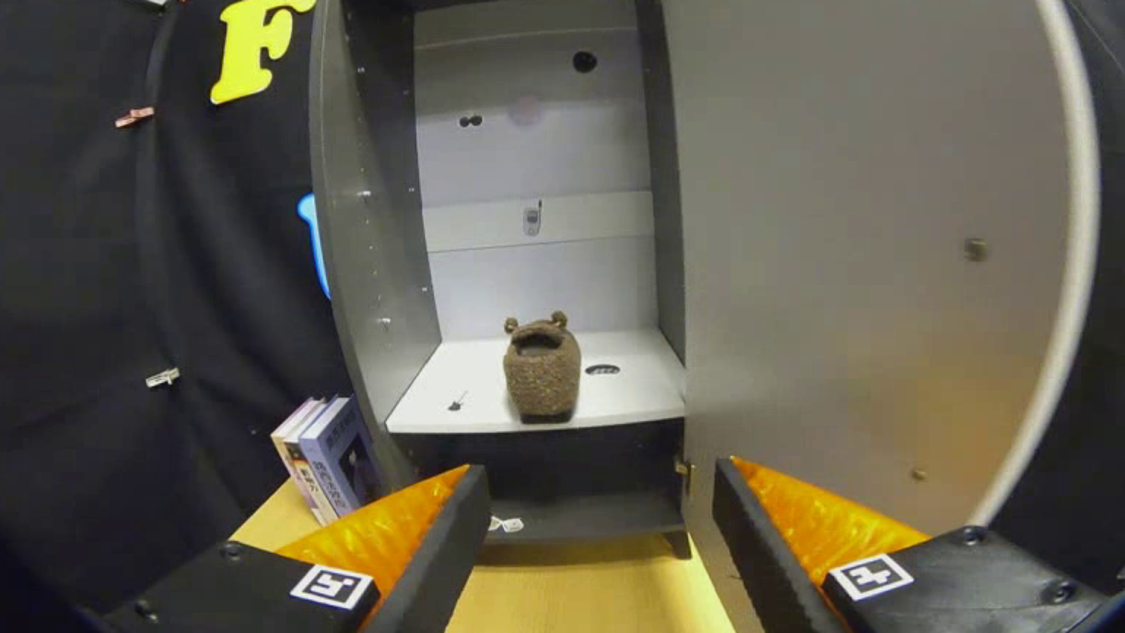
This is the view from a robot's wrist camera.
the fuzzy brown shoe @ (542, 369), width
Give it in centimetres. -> 7.9 centimetres.
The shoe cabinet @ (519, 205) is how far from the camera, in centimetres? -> 69.0 centimetres.
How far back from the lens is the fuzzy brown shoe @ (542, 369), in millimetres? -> 466 millimetres.
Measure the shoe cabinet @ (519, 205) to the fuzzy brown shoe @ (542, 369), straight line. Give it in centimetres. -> 32.1 centimetres.
